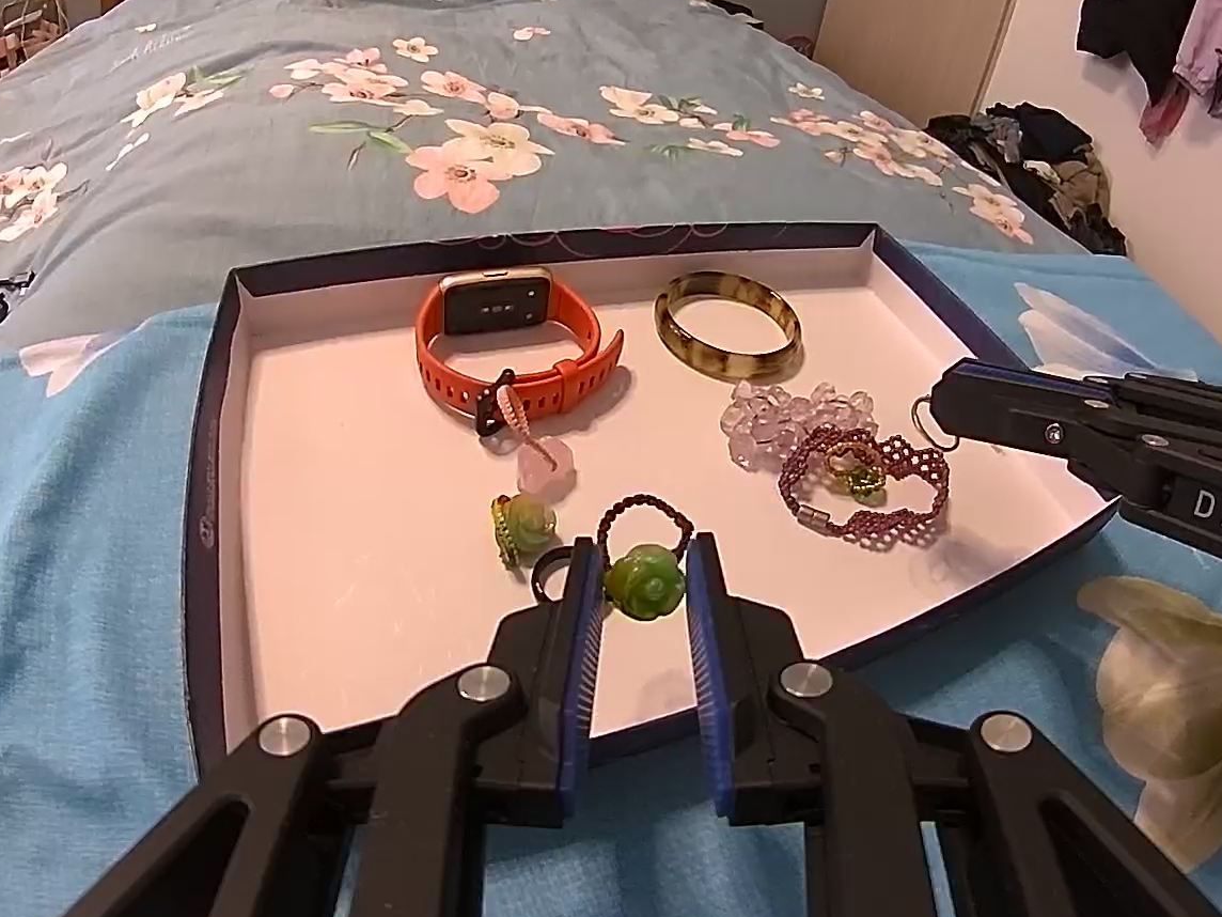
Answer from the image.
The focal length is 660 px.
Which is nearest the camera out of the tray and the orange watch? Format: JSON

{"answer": "tray"}

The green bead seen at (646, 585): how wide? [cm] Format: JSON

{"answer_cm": 1.4}

